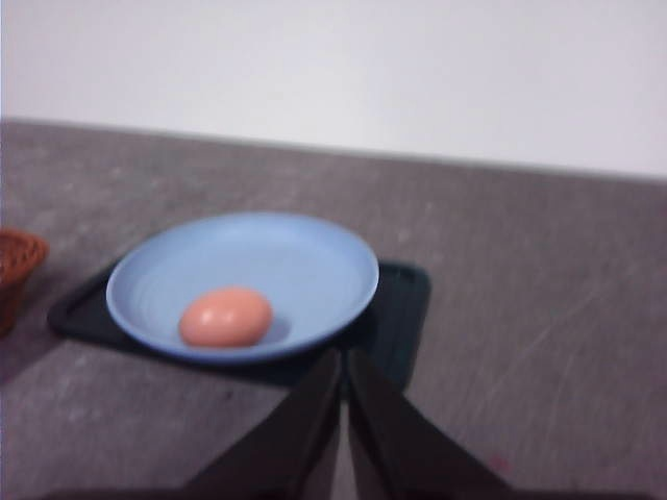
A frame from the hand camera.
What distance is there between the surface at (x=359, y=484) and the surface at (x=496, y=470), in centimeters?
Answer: Approximately 18.2 cm
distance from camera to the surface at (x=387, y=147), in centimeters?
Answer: Approximately 73.3 cm
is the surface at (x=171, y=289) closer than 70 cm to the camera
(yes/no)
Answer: Yes
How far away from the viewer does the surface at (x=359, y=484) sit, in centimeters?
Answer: Approximately 9.8 cm
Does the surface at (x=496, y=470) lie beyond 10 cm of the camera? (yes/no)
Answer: Yes
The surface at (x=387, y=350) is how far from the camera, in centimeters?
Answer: Approximately 32.3 cm
